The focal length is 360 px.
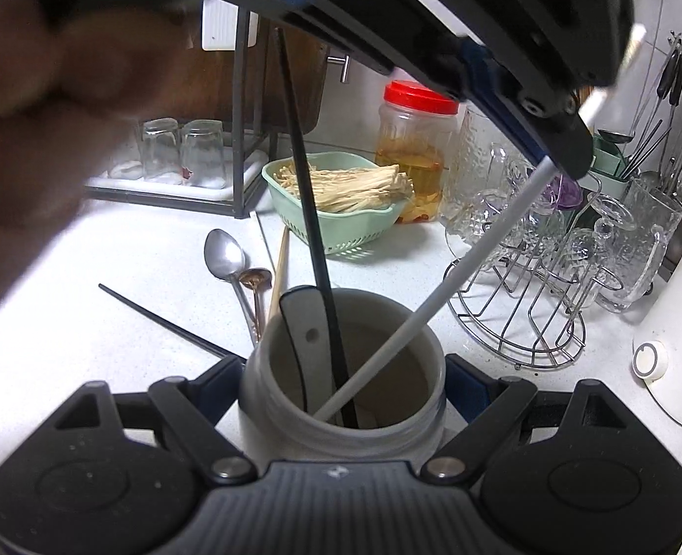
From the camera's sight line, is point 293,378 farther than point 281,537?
Yes

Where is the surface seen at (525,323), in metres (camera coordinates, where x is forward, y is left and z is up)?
(0.333, -0.186, -0.047)

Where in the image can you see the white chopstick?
(437, 305)

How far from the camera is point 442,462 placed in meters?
0.057

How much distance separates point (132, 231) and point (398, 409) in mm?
366

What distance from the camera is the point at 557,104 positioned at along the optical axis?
0.067m

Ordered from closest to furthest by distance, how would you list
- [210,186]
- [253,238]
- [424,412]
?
1. [424,412]
2. [253,238]
3. [210,186]

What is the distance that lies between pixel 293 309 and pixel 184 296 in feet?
0.717

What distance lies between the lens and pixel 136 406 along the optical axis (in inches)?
3.02

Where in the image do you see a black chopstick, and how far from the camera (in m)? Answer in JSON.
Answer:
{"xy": [161, 321], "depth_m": 0.277}

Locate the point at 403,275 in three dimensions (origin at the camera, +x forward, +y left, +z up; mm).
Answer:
(371, -64, 2)

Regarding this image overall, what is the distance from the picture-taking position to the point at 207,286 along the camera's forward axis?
0.320 meters

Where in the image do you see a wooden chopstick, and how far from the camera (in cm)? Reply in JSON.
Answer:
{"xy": [280, 265], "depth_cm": 34.7}

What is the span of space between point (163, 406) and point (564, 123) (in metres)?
0.123

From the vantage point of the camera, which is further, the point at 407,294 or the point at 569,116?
the point at 407,294

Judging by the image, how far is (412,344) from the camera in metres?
0.133

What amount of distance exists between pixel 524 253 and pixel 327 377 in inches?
11.28

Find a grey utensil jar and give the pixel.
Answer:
(349, 428)

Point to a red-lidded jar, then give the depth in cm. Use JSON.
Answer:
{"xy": [414, 152], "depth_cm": 40.5}

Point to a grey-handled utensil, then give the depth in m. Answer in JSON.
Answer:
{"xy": [300, 315], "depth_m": 0.127}

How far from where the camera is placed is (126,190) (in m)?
0.412

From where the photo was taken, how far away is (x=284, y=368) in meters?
0.124

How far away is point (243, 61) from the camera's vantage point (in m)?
0.303
